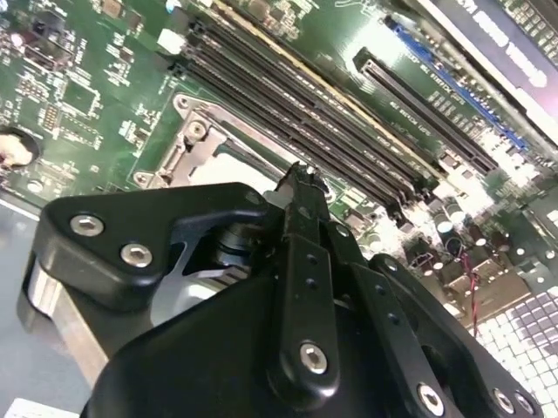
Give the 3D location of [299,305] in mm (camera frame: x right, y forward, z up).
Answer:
(5, 73, -21)

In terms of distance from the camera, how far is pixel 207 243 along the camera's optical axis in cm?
10.6

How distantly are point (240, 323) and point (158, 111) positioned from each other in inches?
5.49

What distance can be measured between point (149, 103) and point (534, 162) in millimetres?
204

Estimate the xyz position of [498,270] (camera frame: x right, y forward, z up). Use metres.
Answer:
(0.135, 0.210, -0.039)

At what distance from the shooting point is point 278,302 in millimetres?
75

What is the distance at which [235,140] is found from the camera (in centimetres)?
18.0

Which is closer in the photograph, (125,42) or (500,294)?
(125,42)

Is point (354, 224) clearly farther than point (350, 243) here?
Yes

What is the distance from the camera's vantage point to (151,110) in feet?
0.58

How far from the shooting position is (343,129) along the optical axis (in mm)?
173

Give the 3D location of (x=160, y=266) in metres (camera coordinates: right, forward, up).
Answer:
(-0.024, 0.072, -0.012)

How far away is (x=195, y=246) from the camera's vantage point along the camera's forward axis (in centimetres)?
9.8

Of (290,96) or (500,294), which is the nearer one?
(290,96)

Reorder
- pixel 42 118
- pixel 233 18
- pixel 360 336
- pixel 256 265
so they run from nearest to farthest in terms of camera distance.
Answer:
1. pixel 360 336
2. pixel 256 265
3. pixel 233 18
4. pixel 42 118

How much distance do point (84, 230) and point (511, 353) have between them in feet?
0.71

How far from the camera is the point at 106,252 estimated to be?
0.222 feet

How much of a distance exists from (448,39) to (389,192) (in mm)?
115

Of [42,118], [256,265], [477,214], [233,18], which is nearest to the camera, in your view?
[256,265]

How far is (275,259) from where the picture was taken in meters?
0.10

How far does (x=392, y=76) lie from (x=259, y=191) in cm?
8.9

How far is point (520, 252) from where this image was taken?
204 mm

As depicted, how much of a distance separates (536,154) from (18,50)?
264mm
